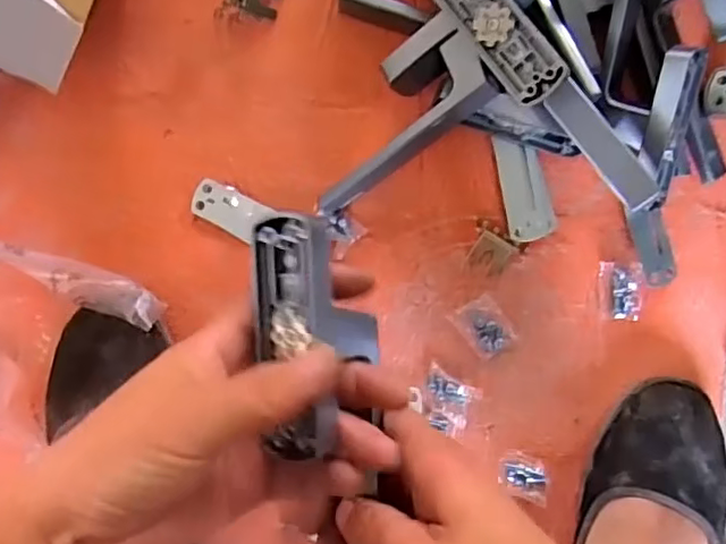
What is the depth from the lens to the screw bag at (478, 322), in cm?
44.3
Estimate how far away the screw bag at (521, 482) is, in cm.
45.7
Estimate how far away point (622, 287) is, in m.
0.433
